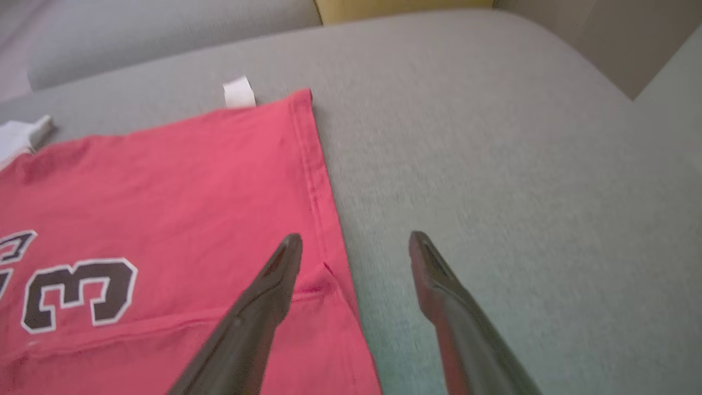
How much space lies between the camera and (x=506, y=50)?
0.318 meters

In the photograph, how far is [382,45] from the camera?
1.067 feet

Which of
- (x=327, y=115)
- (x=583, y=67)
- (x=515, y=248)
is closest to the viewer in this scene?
(x=515, y=248)

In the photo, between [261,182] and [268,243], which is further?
[261,182]

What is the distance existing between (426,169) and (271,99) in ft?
0.525

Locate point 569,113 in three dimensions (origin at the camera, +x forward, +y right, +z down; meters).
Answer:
(0.251, 0.202, -0.078)

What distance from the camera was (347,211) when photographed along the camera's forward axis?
0.197 metres

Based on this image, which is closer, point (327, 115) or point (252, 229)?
point (252, 229)

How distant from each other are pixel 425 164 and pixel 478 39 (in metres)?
0.219

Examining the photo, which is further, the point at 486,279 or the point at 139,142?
the point at 139,142

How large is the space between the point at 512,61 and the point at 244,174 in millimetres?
305

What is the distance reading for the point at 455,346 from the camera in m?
0.065

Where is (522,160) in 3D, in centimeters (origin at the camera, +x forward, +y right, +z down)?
(22.0, 13.8, -3.0)

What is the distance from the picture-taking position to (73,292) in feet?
0.554

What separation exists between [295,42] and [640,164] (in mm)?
366

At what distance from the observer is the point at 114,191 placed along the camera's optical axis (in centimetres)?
20.7

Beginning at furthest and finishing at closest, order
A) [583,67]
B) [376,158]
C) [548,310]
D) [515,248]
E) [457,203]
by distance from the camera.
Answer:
[583,67] → [376,158] → [457,203] → [515,248] → [548,310]

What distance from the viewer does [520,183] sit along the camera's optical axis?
8.14 inches

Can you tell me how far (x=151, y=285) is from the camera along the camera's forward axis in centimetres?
17.1

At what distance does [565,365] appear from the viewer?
13.8 centimetres

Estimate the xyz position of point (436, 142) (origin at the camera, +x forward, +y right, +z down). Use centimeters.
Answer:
(23.1, 7.2, -4.5)

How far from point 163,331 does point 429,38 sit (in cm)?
38.6

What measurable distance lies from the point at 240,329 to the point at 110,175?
0.229 meters
